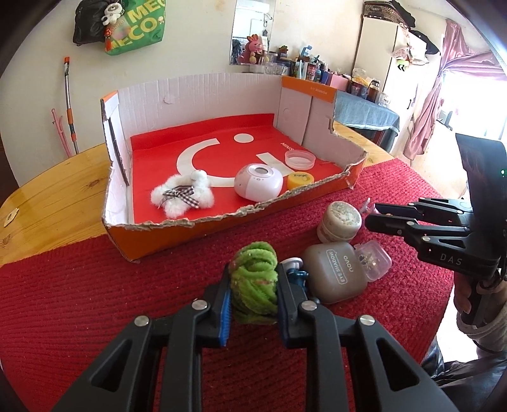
**Question:** Output the position of the white furry bow relative to the camera: x, y, z in millimetres, axes x right, y down, z forward.
**Answer:** (-62, -20, 159)

**Question:** What is the position of the green fuzzy scrunchie expressed in the camera frame? Axes: x right, y down, z forward. Answer in millimetres.
**Answer:** (0, 31, 92)

**Question:** Suppose the camera sits at the origin with axes x right, y down, z forward. Where, in millimetres, is the blue toy?
**Answer:** (27, 35, 121)

